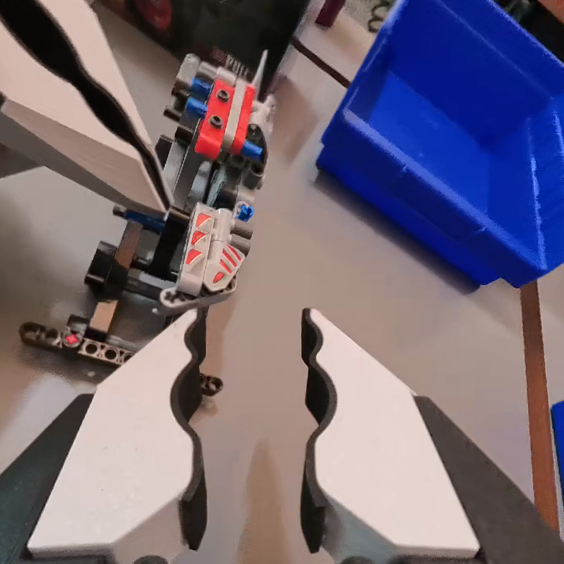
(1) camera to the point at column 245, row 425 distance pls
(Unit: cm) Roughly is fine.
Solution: 19
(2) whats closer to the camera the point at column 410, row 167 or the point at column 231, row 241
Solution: point at column 231, row 241
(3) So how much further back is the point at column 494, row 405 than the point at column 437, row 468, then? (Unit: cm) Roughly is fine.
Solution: 22
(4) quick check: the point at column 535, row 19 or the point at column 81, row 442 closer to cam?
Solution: point at column 81, row 442
